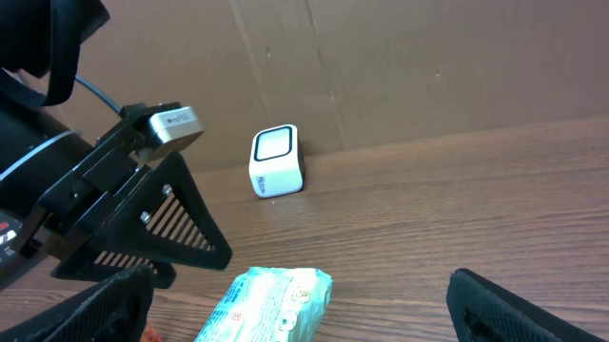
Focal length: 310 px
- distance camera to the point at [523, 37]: 47.2cm
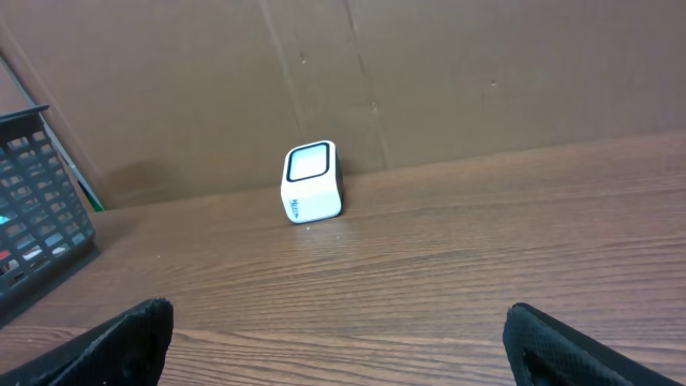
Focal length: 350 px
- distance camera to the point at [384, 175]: 63.1cm
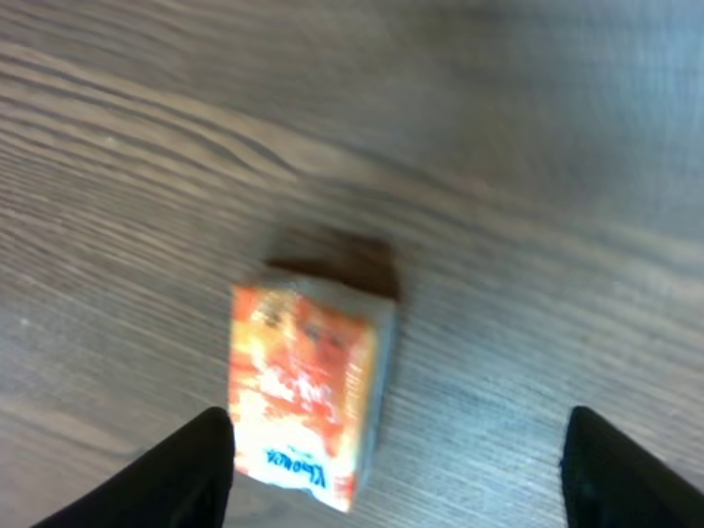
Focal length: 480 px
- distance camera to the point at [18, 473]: 26.7cm
